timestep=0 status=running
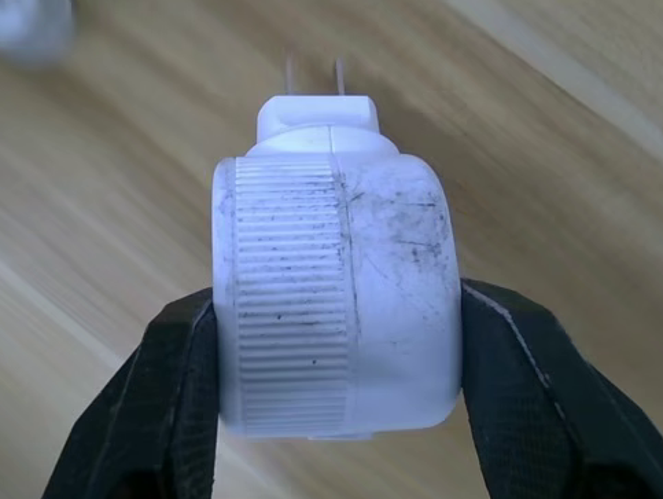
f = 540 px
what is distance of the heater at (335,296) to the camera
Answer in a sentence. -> The heater at (335,296) lies at roughly 8.6 centimetres from the camera.
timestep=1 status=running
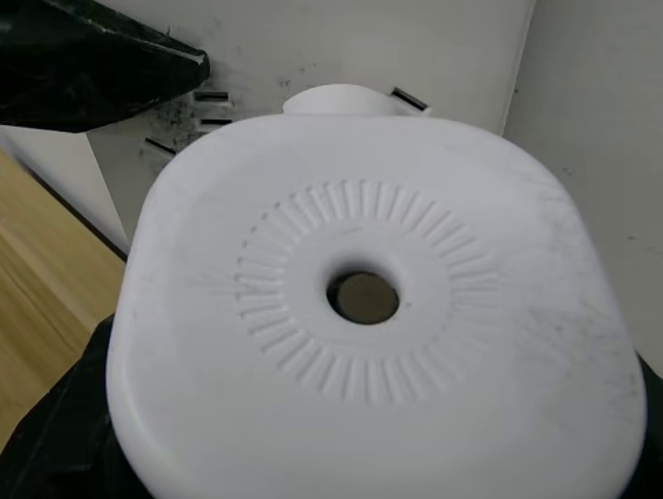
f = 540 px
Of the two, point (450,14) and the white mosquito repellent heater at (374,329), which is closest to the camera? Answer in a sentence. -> In the depth comparison of point (450,14) and the white mosquito repellent heater at (374,329), the closer one is the white mosquito repellent heater at (374,329).
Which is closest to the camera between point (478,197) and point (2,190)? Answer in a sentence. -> Looking at point (478,197) and point (2,190), what sits nearer the lens is point (478,197).
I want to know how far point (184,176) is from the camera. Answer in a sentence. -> In camera coordinates, point (184,176) has a depth of 6.8 centimetres.
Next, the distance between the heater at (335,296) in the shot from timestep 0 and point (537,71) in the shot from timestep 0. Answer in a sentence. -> The vector from the heater at (335,296) in the shot from timestep 0 to point (537,71) in the shot from timestep 0 has a length of 11.0 centimetres.
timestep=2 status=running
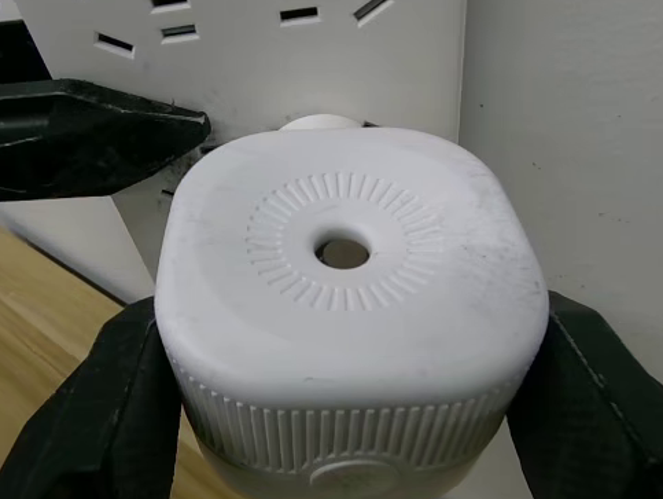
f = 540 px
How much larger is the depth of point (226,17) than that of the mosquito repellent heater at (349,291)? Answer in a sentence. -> The camera's distance to point (226,17) is greater than its distance to the mosquito repellent heater at (349,291) by 3.0 centimetres.
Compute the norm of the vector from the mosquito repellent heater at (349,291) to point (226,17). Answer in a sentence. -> The distance from the mosquito repellent heater at (349,291) to point (226,17) is 6.4 centimetres.
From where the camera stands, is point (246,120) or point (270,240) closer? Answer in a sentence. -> Looking at point (246,120) and point (270,240), what sits nearer the lens is point (270,240).
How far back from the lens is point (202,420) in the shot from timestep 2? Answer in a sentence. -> Point (202,420) in the shot from timestep 2 sits 7.5 centimetres from the camera.
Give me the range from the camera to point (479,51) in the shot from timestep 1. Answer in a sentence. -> As far as I can tell, point (479,51) in the shot from timestep 1 is 9.0 centimetres from the camera.
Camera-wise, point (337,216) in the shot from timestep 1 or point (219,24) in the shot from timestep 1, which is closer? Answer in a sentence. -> Looking at point (337,216) in the shot from timestep 1 and point (219,24) in the shot from timestep 1, what sits nearer the lens is point (337,216) in the shot from timestep 1.
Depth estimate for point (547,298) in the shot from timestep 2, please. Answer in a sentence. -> The estimated depth of point (547,298) in the shot from timestep 2 from the camera is 7.6 centimetres.
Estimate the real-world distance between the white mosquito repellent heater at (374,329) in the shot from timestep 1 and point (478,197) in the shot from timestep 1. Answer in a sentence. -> The white mosquito repellent heater at (374,329) in the shot from timestep 1 and point (478,197) in the shot from timestep 1 are 2.3 centimetres apart.
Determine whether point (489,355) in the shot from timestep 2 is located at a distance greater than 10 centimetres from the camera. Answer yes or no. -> no
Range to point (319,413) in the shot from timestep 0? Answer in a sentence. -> The range from the camera to point (319,413) in the shot from timestep 0 is 9.0 centimetres.
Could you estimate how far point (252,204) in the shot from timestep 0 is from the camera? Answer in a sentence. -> The camera is separated from point (252,204) in the shot from timestep 0 by 9.1 centimetres.
